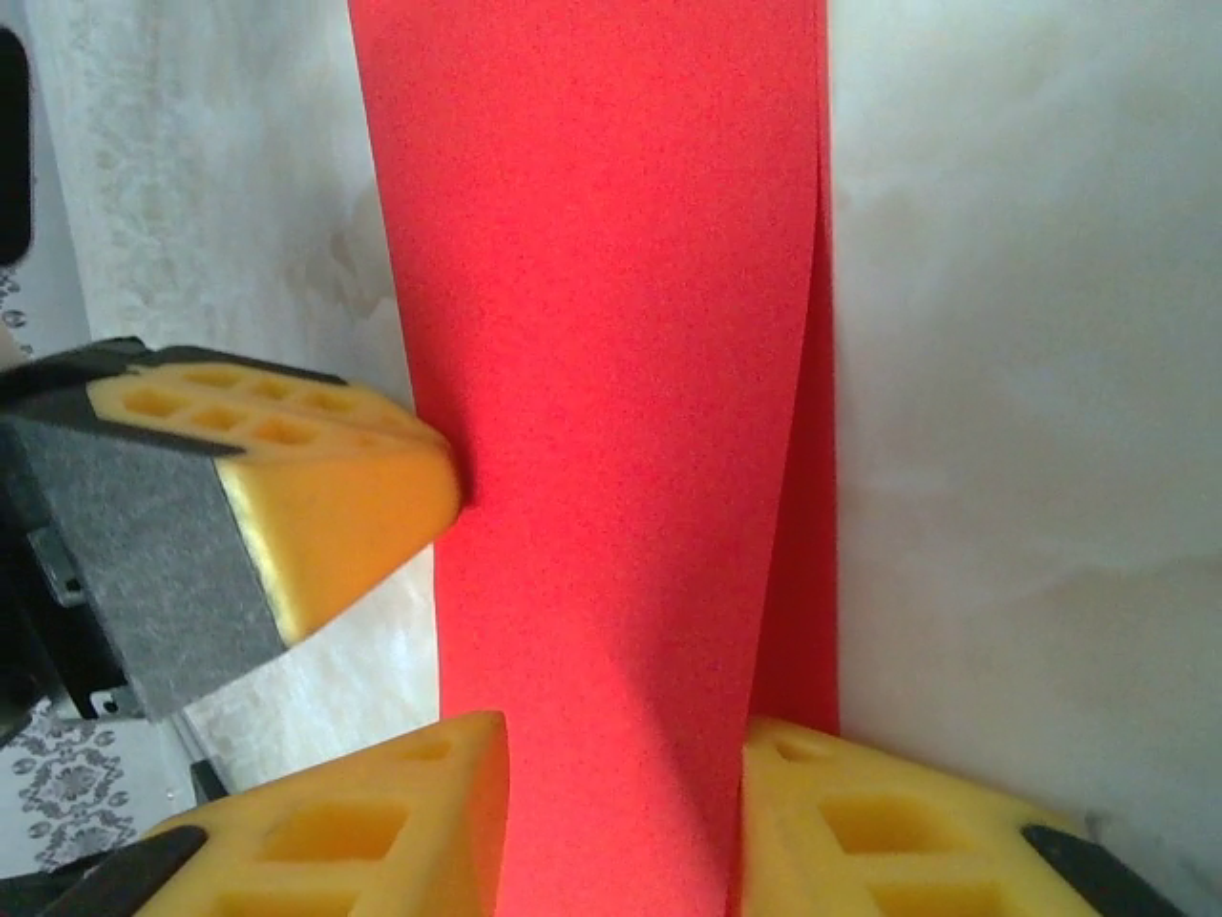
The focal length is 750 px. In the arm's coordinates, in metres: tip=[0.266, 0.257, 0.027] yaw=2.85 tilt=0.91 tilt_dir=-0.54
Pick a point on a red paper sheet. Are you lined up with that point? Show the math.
Red paper sheet: at (596, 167)
Where the gripper would land if lowered straight down: (702, 707)
Error right in the picture: about -0.023 m
Error up in the picture: about 0.072 m
Picture right, in the arm's axes = (cos(yaw), sin(yaw)) = (cos(2.85), sin(2.85)) = (-0.958, 0.287)
Picture up, in the arm's axes = (-sin(yaw), cos(yaw)) = (-0.287, -0.958)
Move = error right * picture right + error up * picture up = -0.023 * (-0.958, 0.287) + 0.072 * (-0.287, -0.958) = (0.001, -0.076) m
Target = tip + move = (0.266, 0.257) + (0.001, -0.076) = (0.267, 0.181) m
Distance to move = sqrt(0.001^2 + (-0.076)^2) = 0.076 m
Lined up (within 0.02 m)? 0.076 >= 0.02, so no
